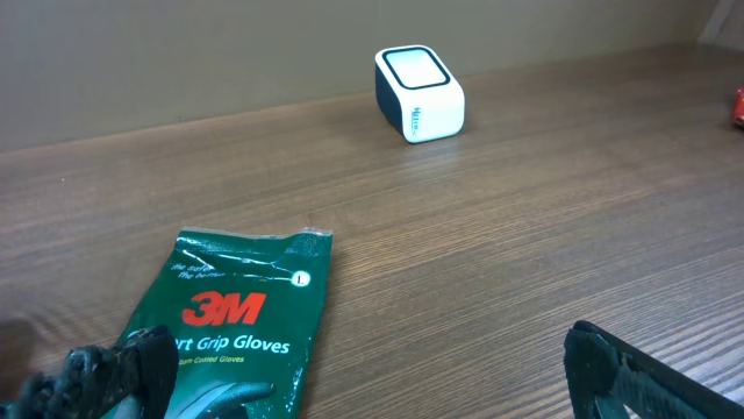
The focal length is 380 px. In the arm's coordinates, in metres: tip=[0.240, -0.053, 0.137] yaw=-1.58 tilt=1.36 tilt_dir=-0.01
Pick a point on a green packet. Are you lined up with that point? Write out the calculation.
Green packet: at (236, 292)
Going straight down, the gripper lands: below the picture
Offset right in the picture ≈ -0.103 m
Offset up in the picture ≈ 0.129 m
Picture right, in the arm's axes = (cos(yaw), sin(yaw)) = (cos(-1.58), sin(-1.58)) = (-0.009, -1.000)
Picture up, in the arm's axes = (-sin(yaw), cos(yaw)) = (1.000, -0.009)
Move = offset right × picture right + offset up × picture up = -0.103 × (-0.009, -1.000) + 0.129 × (1.000, -0.009) = (0.130, 0.102) m
Target = tip + move = (0.240, -0.053) + (0.130, 0.102) = (0.370, 0.049) m
Length of the move = √(0.130² + 0.102²) = 0.165 m
Lined up (within 0.02 m)? 0.165 ≥ 0.02, so no
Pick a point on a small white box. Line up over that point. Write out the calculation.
Small white box: at (420, 93)
Going straight down, the gripper lands: below the picture
Offset right in the picture ≈ 0.055 m
Offset up in the picture ≈ 0.398 m
Picture right, in the arm's axes = (cos(yaw), sin(yaw)) = (cos(-1.58), sin(-1.58)) = (-0.009, -1.000)
Picture up, in the arm's axes = (-sin(yaw), cos(yaw)) = (1.000, -0.009)
Move = offset right × picture right + offset up × picture up = 0.055 × (-0.009, -1.000) + 0.398 × (1.000, -0.009) = (0.398, -0.059) m
Target = tip + move = (0.240, -0.053) + (0.398, -0.059) = (0.638, -0.112) m
Length of the move = √(0.398² + (-0.059)²) = 0.402 m
Lined up before moving (within 0.02 m)? 0.402 ≥ 0.02, so no
